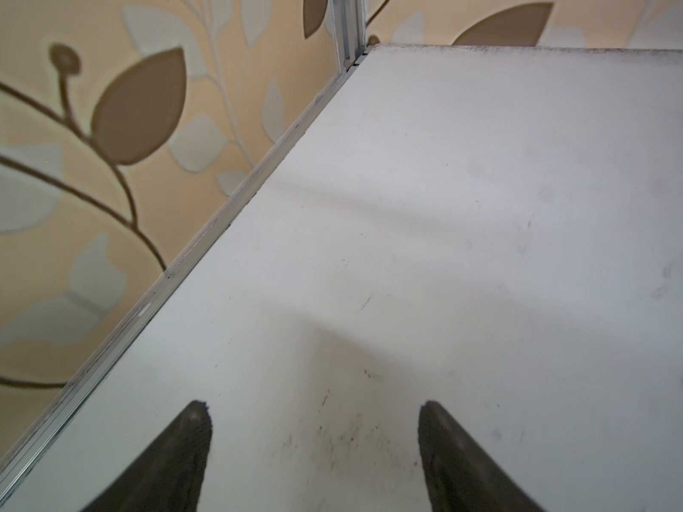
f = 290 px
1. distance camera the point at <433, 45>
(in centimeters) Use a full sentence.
In camera coordinates, the point at <433, 45> has a depth of 39.6 cm.
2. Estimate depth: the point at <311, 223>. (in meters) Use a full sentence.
Along the camera's viewing axis, the point at <311, 223> is 0.244 m out.
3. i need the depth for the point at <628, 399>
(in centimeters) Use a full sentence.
Measured from the camera, the point at <628, 399> is 15.4 cm away.
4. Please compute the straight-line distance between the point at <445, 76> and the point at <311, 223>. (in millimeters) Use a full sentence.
Between the point at <445, 76> and the point at <311, 223>, the distance is 239 mm.
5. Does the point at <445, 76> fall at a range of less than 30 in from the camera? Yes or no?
Yes.
